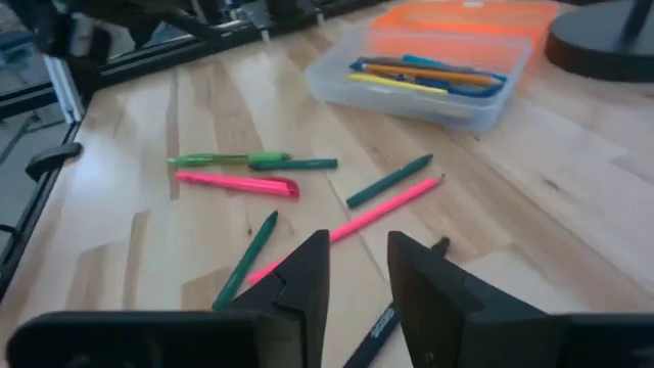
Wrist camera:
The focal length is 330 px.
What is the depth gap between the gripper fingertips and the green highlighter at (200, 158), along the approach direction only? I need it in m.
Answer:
Approx. 0.232 meters.
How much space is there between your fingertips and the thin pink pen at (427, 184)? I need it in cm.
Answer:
About 16.7 centimeters straight-line.
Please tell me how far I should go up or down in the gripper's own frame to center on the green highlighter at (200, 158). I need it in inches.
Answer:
You'd move 1.5 inches down.
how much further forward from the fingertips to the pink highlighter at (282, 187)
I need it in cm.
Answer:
Looks like 16.6 centimeters.
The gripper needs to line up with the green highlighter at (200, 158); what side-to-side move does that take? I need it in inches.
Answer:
For the green highlighter at (200, 158): 5.6 inches left.
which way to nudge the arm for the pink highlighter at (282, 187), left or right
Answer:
Left!
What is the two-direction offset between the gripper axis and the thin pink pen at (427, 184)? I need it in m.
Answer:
The in-plane displacement from the gripper axis to the thin pink pen at (427, 184) amounts to 0.067 meters right and 0.035 meters down.
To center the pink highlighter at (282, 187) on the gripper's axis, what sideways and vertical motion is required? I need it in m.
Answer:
It's 0.049 meters left and 0.044 meters down in the gripper's frame.
